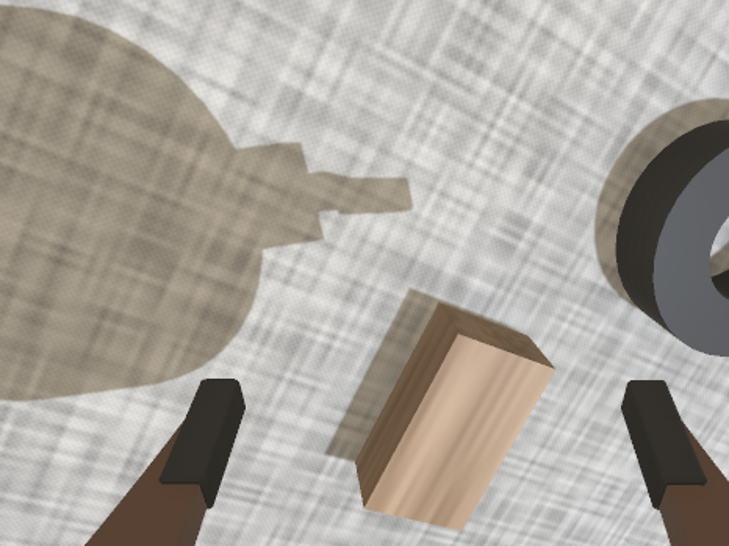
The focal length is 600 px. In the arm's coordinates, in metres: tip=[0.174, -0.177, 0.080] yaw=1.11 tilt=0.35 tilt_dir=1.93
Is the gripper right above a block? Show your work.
Block: at (451, 420)
Going straight down, the gripper lands at: (379, 269)
Offset right in the image ≈ 0.015 m
Offset up in the image ≈ -0.036 m
Image right, in the arm's axes = (cos(yaw), sin(yaw)) = (cos(1.11), sin(1.11)) = (0.445, 0.896)
Image up, in the arm's axes = (-sin(yaw), cos(yaw)) = (-0.896, 0.445)
Move = offset right · image right + offset up · image up = 0.015 · (0.445, 0.896) + (-0.036) · (-0.896, 0.445) = (0.039, -0.003) m
New position = tip + move = (0.174, -0.177) + (0.039, -0.003) = (0.213, -0.180) m
Length of the move = √(0.039² + (-0.003)²) = 0.039 m
Lined up (within 0.02 m)? 0.039 ≥ 0.02, so no
